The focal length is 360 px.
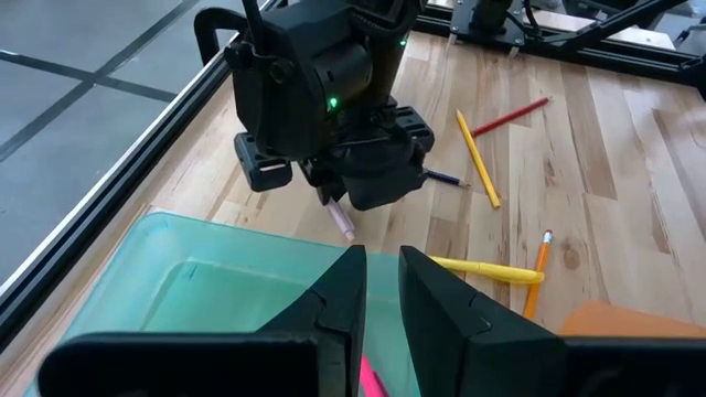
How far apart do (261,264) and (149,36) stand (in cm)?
237.8

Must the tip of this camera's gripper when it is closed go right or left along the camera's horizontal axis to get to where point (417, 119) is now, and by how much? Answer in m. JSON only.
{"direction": "right", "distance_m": 0.041}

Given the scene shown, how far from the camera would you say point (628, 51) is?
0.62 meters

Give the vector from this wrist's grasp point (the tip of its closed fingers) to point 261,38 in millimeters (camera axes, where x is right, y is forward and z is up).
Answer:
(-65, 99, 115)

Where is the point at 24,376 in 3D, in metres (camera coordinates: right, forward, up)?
(-0.253, 0.271, -0.134)

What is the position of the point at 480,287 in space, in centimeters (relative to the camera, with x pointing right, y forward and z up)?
(12.2, 34.8, -8.4)

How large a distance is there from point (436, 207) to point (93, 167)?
5.287 ft

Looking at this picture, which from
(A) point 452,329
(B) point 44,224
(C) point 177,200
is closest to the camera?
(A) point 452,329

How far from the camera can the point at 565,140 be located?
49.0 centimetres

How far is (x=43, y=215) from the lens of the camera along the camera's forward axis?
52.11 inches

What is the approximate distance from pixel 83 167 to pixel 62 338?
1515 millimetres

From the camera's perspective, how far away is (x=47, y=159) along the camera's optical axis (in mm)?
1491

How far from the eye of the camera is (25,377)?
10.67 inches

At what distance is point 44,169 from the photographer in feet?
4.78

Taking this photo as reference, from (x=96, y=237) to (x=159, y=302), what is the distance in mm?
103

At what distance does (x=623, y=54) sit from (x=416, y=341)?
0.76 metres

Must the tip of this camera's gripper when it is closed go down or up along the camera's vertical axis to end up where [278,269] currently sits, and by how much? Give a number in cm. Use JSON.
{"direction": "down", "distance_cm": 4.5}

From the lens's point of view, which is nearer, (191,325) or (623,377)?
(623,377)

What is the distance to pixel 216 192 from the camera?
39.4 cm

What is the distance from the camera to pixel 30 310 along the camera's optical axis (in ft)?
0.98

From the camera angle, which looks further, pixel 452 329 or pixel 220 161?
pixel 220 161

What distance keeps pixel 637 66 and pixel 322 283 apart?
75.4 centimetres

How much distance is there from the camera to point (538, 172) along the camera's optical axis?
449 millimetres

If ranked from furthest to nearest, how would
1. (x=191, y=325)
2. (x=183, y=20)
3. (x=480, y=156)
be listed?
(x=183, y=20)
(x=480, y=156)
(x=191, y=325)

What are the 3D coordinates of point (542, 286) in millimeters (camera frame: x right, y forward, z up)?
(186, 353, -84)

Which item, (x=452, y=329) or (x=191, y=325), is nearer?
(x=452, y=329)

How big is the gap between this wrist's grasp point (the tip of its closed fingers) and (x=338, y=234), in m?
0.27
